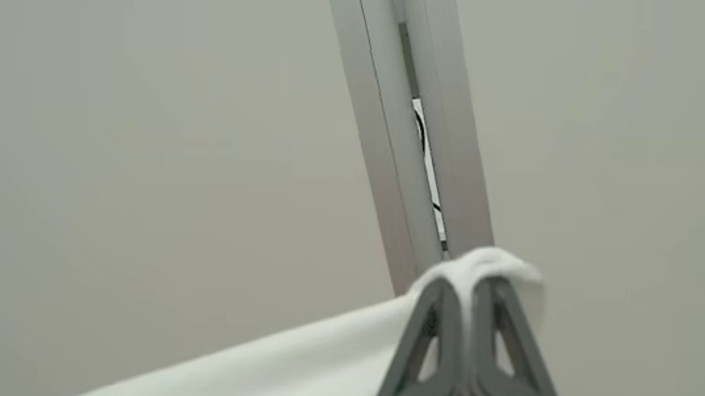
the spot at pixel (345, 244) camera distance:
424 millimetres.
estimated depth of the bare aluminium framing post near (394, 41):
393 millimetres.
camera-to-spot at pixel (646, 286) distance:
386 millimetres.
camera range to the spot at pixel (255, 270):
441 millimetres.
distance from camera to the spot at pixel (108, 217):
456 millimetres.
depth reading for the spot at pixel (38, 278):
480 millimetres.
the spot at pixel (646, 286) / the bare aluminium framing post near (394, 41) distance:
220 millimetres.
